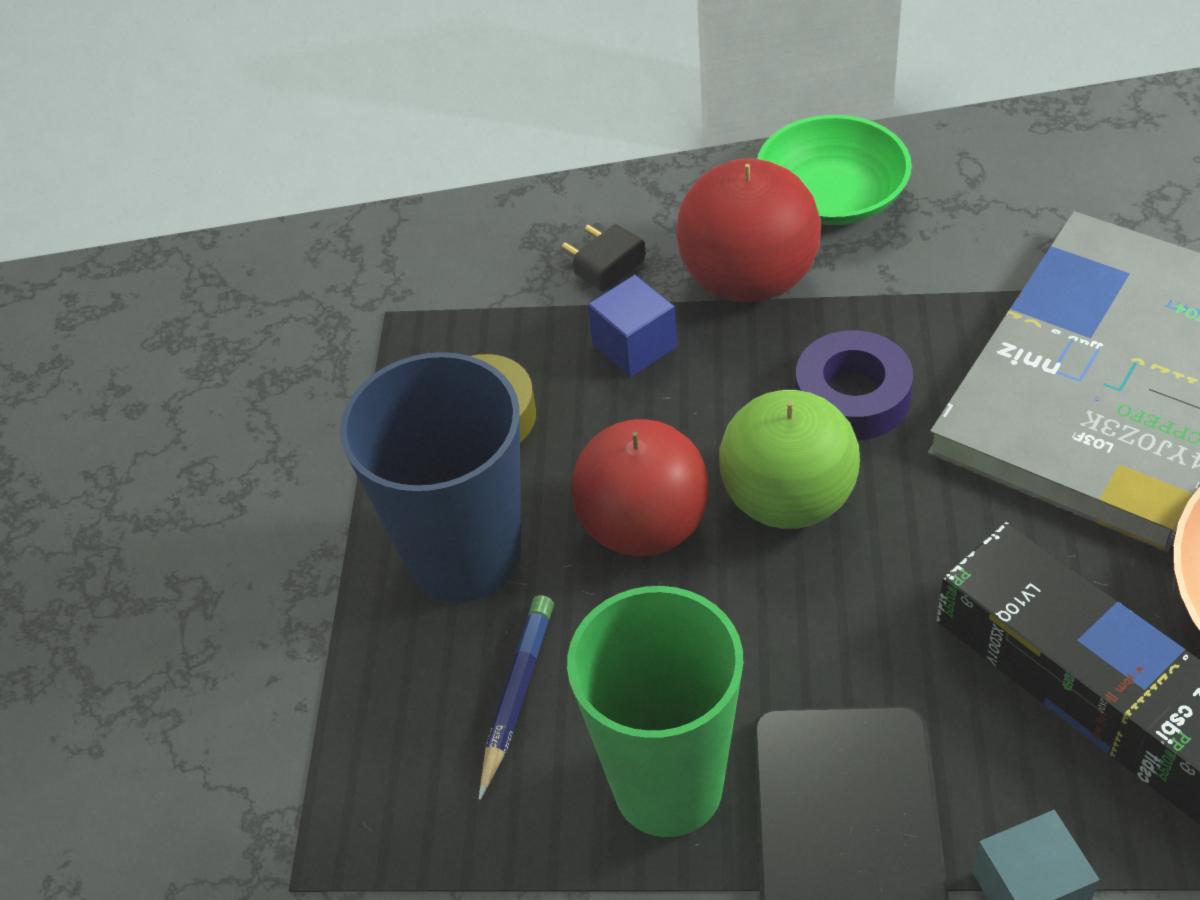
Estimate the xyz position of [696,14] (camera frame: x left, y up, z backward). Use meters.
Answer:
(-0.158, 0.712, -2.570)

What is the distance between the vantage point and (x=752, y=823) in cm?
68.1

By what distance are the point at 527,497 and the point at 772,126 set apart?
1629 mm

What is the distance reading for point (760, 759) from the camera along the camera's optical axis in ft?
2.266

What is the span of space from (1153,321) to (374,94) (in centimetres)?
187.5

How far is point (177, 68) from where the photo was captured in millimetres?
2594

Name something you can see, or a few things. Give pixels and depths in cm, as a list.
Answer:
- cup [659,685]: 67.7 cm
- pencil [515,688]: 72.2 cm

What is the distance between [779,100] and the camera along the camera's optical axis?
7.516ft

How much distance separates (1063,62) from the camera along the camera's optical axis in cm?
241.7

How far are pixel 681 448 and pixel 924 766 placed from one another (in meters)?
0.183

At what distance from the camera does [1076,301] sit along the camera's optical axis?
2.735ft

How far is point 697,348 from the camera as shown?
0.859 m

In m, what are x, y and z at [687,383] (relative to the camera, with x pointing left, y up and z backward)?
(-0.047, 0.036, -0.844)

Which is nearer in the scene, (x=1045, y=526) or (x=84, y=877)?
(x=84, y=877)

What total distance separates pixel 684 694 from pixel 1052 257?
34.6cm

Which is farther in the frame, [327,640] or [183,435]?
[183,435]

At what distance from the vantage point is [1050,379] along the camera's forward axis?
0.801 meters

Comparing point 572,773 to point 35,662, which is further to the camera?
point 35,662
